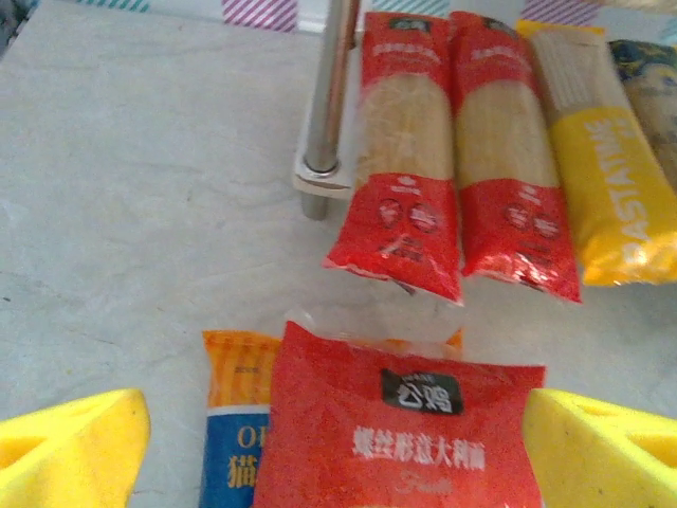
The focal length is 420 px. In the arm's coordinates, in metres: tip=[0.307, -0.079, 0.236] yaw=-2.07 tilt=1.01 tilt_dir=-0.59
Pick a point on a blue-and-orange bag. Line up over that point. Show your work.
Blue-and-orange bag: at (227, 423)
Where the gripper would land: (296, 466)
Gap right in the image ≈ -0.039 m
Gap up in the image ≈ 0.026 m
Image right, in the arm's axes = (cos(yaw), sin(yaw)) = (cos(-2.07), sin(-2.07)) = (-0.479, -0.878)
Image up, in the arm's axes = (-sin(yaw), cos(yaw)) = (0.878, -0.479)
Move = gap right × image right + gap up × image up = -0.039 × (-0.479, -0.878) + 0.026 × (0.878, -0.479) = (0.042, 0.022) m
Goal = tip + move = (0.307, -0.079) + (0.042, 0.022) = (0.349, -0.057) m
Distance to move = √(0.042² + 0.022²) = 0.047 m
Lined up already (within 0.02 m)? 0.047 ≥ 0.02, so no
